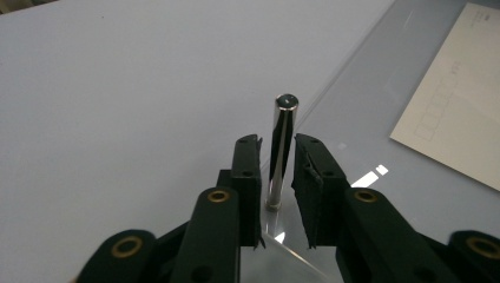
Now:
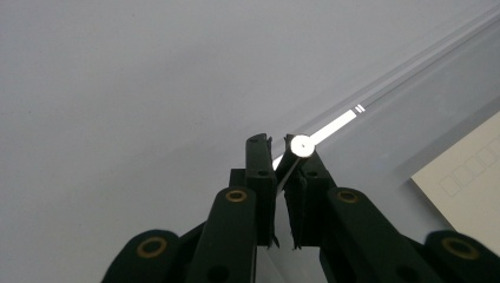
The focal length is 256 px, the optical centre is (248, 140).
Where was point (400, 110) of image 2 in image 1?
[222, 148]
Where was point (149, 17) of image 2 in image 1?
[15, 65]
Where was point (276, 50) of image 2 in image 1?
[118, 91]
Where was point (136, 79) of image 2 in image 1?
out of view
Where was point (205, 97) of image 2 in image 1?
[22, 137]
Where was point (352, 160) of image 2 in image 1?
[139, 204]
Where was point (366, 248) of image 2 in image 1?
on the gripper
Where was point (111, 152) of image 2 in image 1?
out of view
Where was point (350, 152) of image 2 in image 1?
[142, 195]
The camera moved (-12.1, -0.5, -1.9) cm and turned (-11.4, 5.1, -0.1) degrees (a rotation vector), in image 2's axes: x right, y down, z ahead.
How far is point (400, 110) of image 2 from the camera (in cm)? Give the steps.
Match in image 1: (222, 148)
Lens distortion: small
With the camera's turn undone = (222, 148) rotated by (11.4, -5.1, 0.1) degrees = (198, 96)
Shift in x = 198 - 400 = -202 px
Pixels from centre = 198 - 248 = -50 px
Depth = (focal length × move right - pixels from centre × move ahead) / shift = (256 × (-12.1) - (-50) × (-1.9)) / (-202) = (-3097.6 - 95) / (-202) = -3192.6 / (-202) = 15.8 cm
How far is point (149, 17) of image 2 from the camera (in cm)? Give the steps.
Match in image 1: (15, 65)
Lens distortion: small
With the camera's turn undone = (15, 65) rotated by (11.4, -5.1, 0.1) degrees = (-55, -6)
Shift in x = -55 - 149 = -204 px
Pixels from centre = -55 - 248 = -303 px
Depth = (focal length × move right - pixels from centre × move ahead) / shift = (256 × (-12.1) - (-303) × (-1.9)) / (-204) = (-3097.6 - 575.7) / (-204) = -3673.3 / (-204) = 18.0 cm
